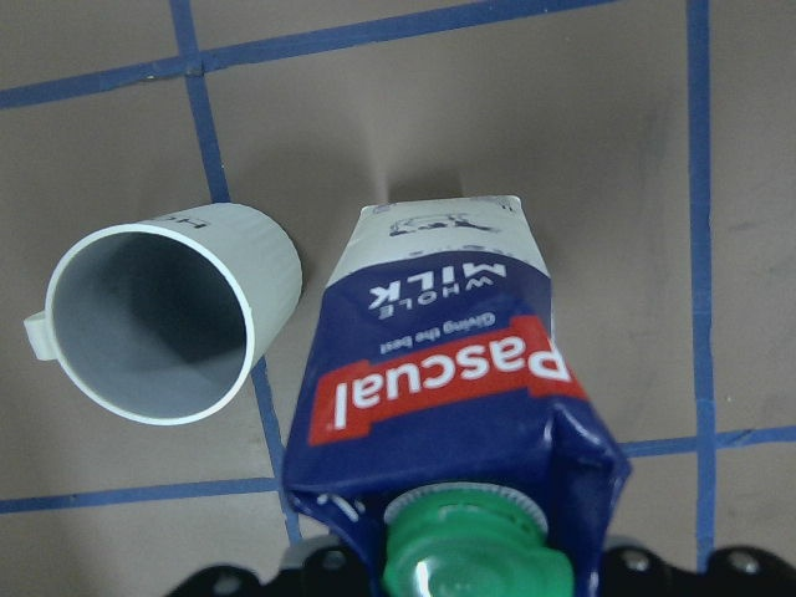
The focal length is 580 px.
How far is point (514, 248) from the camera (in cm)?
17.7
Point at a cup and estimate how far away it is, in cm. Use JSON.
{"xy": [167, 305], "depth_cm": 30.5}
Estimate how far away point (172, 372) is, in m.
0.272
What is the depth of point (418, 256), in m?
0.172
